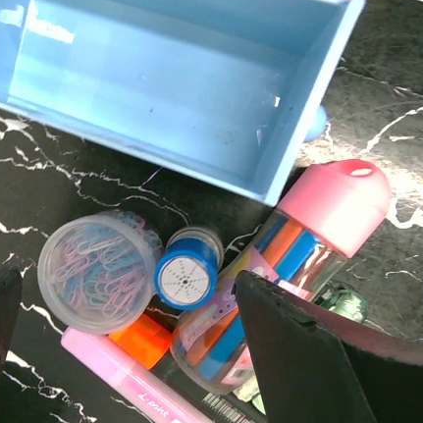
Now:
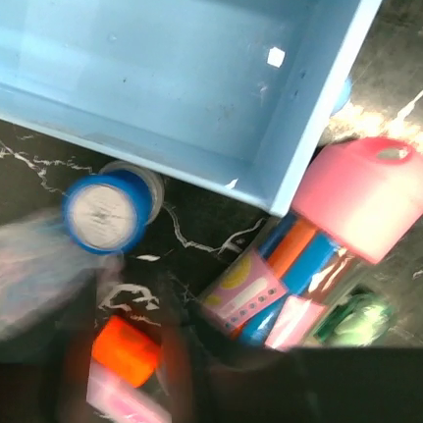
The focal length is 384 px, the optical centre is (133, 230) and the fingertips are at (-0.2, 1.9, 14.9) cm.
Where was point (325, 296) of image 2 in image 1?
[310, 282]
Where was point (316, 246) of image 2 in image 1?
[301, 242]
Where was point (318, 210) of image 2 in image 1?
[302, 212]
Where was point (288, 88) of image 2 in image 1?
[280, 120]
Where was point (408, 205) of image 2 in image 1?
[372, 210]
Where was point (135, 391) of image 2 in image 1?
[148, 372]
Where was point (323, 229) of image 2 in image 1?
[306, 226]
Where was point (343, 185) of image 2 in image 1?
[322, 192]
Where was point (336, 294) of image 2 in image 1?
[319, 282]
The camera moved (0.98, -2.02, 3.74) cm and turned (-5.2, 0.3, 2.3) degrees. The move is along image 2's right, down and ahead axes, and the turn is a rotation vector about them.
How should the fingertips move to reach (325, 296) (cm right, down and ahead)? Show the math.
In image 1: (310, 282)
Lens distortion: small
With the camera's turn undone = (310, 282) rotated by (5.2, -0.3, -2.3) degrees = (308, 240)
Shift in y = 240 − 296 = -56 px
Pixels from centre = 240 − 230 = 10 px
Depth = (focal length × move down − pixels from centre × move ahead) / shift = (384 × (-2.02) − 10 × 3.74) / (-56) = (-775.68 − 37.4) / (-56) = -813.08 / (-56) = 14.5 cm
Right of the camera = (x − centre x) × depth / focal length = (325 − 133) × 14.5 / 384 = 7.2 cm
Down from the camera = (y − centre y) × depth / focal length = (296 − 230) × 14.5 / 384 = 2.5 cm
Offset = (right, down, depth) − fingertips = (7.2, 2.5, 14.5) − (-0.2, 1.9, 14.9) = (7.4, 0.6, -0.4) cm
If I closed now, would that point be between the fingertips? no
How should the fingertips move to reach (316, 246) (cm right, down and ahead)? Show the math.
In image 1: (301, 242)
Lens distortion: small
With the camera's turn undone = (301, 242) rotated by (5.2, -0.3, -2.3) degrees = (299, 200)
Shift in y = 200 − 246 = -46 px
Pixels from centre = 200 − 230 = -30 px
Depth = (focal length × move down − pixels from centre × move ahead) / shift = (384 × (-2.02) − (-30) × 3.74) / (-46) = (-775.68 − (-112.2)) / (-46) = -663.48 / (-46) = 14.4 cm
Right of the camera = (x − centre x) × depth / focal length = (316 − 133) × 14.4 / 384 = 6.9 cm
Down from the camera = (y − centre y) × depth / focal length = (246 − 230) × 14.4 / 384 = 0.6 cm
Offset = (right, down, depth) − fingertips = (6.9, 0.6, 14.4) − (-0.2, 1.9, 14.9) = (7.1, -1.3, -0.5) cm
If I closed now, would that point be between the fingertips? no
